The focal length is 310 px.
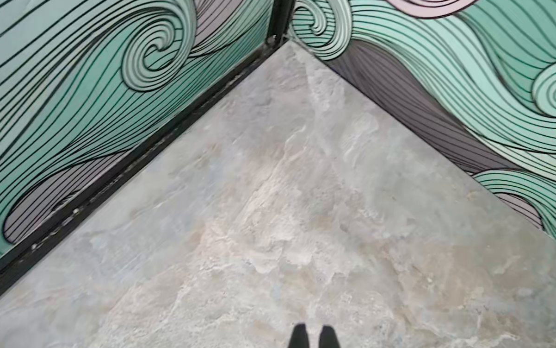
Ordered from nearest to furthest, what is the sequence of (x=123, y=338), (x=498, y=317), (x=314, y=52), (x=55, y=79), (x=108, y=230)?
1. (x=55, y=79)
2. (x=123, y=338)
3. (x=108, y=230)
4. (x=498, y=317)
5. (x=314, y=52)

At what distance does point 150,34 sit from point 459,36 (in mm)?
413

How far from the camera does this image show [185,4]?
372 millimetres

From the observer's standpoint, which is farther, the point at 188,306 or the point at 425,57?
the point at 425,57

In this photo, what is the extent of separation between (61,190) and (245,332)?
26.7cm

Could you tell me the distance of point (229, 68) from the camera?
0.56 meters

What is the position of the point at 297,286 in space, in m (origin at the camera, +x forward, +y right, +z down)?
(0.389, 0.026, 0.128)

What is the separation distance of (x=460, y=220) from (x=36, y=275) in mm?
557

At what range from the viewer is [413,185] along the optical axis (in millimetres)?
491

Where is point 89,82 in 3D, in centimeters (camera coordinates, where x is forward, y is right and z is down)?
(33.3, -18.9, -8.8)

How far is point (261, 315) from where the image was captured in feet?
1.21

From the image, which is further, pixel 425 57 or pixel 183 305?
pixel 425 57

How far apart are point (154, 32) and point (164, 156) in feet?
0.46

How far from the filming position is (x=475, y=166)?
0.54 m

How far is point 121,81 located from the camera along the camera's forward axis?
0.37 meters

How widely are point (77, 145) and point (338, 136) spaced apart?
0.35 m

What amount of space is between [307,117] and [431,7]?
236 mm

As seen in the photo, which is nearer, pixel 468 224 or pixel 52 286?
pixel 52 286

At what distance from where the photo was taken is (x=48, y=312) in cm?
33.2

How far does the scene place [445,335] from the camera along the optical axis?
400 millimetres

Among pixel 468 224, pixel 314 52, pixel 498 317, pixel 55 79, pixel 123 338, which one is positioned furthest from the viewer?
pixel 314 52

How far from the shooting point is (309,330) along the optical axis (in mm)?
371

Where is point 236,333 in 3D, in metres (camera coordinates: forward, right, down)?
(0.355, -0.044, 0.163)
